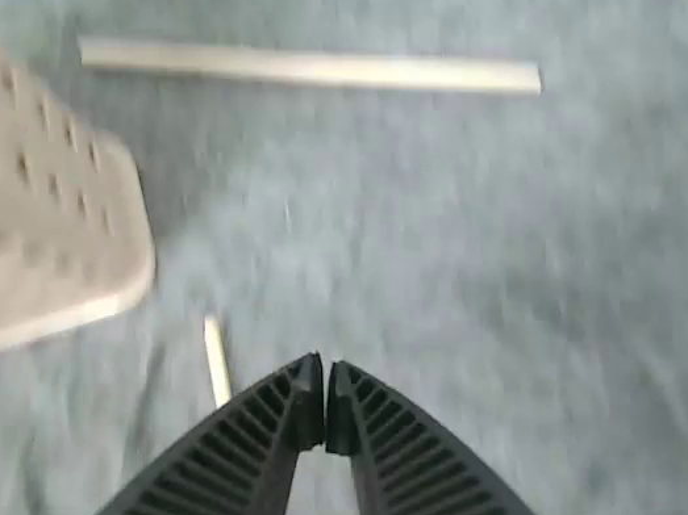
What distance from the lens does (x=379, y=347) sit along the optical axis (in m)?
0.232

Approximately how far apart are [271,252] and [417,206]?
0.063 m

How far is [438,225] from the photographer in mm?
241

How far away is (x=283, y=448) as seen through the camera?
0.106 metres

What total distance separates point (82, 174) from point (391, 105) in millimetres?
125

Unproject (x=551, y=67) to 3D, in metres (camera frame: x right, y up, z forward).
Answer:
(0.086, 0.079, 0.250)

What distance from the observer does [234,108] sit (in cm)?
26.6

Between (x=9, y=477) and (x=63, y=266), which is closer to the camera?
(x=63, y=266)

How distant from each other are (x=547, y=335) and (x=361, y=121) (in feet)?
0.382

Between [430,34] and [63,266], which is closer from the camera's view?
[63,266]

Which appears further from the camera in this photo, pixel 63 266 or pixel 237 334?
pixel 237 334

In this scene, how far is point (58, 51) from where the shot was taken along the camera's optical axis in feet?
0.937

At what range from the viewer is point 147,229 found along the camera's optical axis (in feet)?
0.834

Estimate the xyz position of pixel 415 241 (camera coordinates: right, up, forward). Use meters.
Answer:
(0.029, 0.007, 0.241)

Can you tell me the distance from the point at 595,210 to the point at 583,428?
8.4 cm

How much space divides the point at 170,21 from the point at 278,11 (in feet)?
0.167

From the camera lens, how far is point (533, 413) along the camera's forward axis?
218 millimetres

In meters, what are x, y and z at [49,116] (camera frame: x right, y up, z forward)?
(-0.092, 0.044, 0.190)

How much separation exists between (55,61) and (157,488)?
25.6 centimetres

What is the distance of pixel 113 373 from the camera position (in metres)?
0.247

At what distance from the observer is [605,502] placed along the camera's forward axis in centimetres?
20.8
